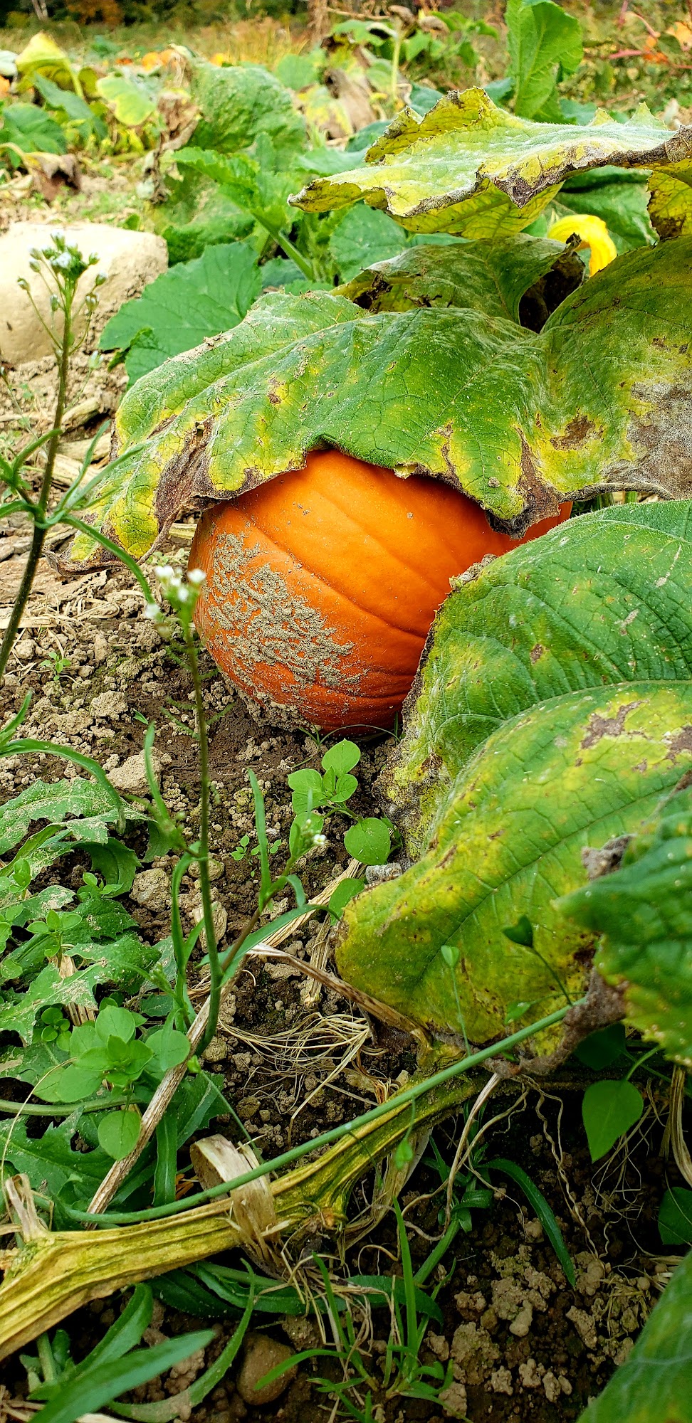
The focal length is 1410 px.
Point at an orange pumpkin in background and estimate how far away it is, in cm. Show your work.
Location: (334, 583)
Opposite edges: (212, 654), (565, 504)
Size in pixels = sqrt((565 - 212)**2 + (654 - 504)**2) = 384 px
Real size ~ 22.1 cm
Depth = focal length * real size / size in pixels = 1410 * 22.1 / 384 = 81.1 cm
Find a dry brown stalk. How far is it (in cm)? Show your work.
Location: (179, 1070)
Opposite edges: (88, 1207), (350, 859)
Size in pixels = sqrt((350 - 88)**2 + (1207 - 859)**2) = 436 px
Real size ~ 19.8 cm
Depth = focal length * real size / size in pixels = 1410 * 19.8 / 436 = 64.0 cm
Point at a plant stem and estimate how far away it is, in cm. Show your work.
Location: (334, 1131)
Opposite edges: (74, 1217), (578, 1003)
Size in pixels = sqrt((578 - 74)**2 + (1217 - 1003)**2) = 548 px
Real size ~ 22.6 cm
Depth = focal length * real size / size in pixels = 1410 * 22.6 / 548 = 58.1 cm
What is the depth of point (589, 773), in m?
0.59
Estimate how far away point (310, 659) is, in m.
0.82
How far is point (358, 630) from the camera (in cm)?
81.5
